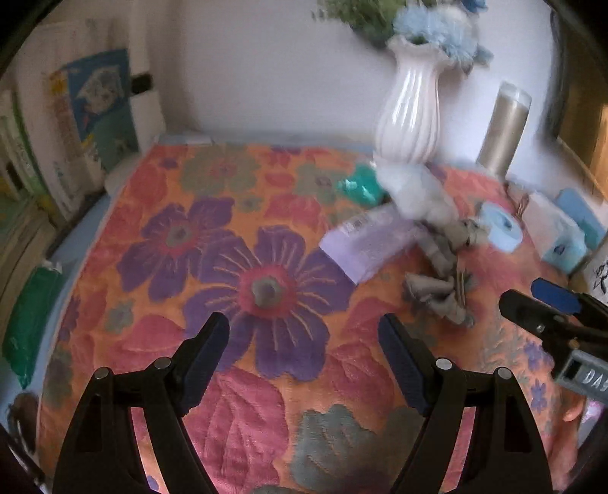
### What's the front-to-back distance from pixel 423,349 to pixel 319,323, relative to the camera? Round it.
6 centimetres

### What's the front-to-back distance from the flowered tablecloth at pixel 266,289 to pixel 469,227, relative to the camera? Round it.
2 centimetres

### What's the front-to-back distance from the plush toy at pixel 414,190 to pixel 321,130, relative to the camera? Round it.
17 centimetres

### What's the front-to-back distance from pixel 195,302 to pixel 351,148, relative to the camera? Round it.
16 centimetres

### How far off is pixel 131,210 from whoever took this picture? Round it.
19 centimetres

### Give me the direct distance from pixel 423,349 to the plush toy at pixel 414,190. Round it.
14 centimetres

